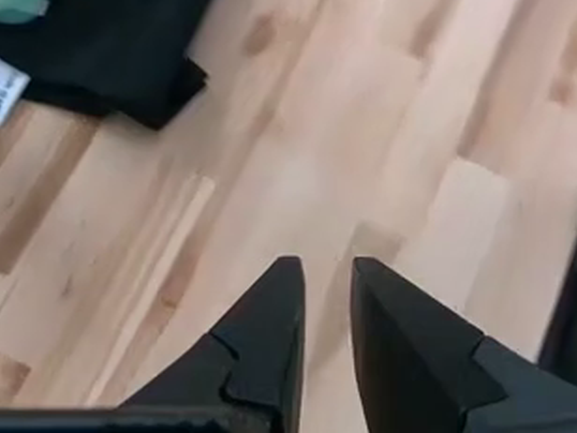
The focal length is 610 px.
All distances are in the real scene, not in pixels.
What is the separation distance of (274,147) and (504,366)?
0.344 m

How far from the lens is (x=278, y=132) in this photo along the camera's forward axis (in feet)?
1.336

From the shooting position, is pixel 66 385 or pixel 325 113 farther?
pixel 325 113

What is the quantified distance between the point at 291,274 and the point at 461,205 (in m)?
0.322

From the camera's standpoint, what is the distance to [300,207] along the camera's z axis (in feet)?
1.298

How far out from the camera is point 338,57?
0.422 m

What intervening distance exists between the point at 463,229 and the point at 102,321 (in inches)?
9.26

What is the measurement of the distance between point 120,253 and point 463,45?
276mm

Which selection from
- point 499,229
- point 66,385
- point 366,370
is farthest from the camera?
point 499,229

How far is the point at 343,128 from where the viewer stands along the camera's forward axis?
16.14 inches

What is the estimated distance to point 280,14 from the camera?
429mm

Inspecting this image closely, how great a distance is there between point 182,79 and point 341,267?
0.162 m

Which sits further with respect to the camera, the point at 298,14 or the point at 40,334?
the point at 298,14

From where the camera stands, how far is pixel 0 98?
401mm

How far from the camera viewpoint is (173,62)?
1.288ft

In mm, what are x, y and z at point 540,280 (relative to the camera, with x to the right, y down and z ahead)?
(160, 40, 390)

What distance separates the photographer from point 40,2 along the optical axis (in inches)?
15.83

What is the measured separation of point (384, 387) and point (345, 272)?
0.302 m

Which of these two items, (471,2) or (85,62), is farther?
(471,2)

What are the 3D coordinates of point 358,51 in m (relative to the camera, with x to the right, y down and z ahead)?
(0.049, -0.117, 0.424)

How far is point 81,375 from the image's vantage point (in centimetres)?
36.6

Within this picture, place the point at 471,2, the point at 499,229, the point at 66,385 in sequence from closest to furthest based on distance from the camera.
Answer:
1. the point at 66,385
2. the point at 499,229
3. the point at 471,2

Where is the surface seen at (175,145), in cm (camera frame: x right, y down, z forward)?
(-7.6, -4.8, 40.2)
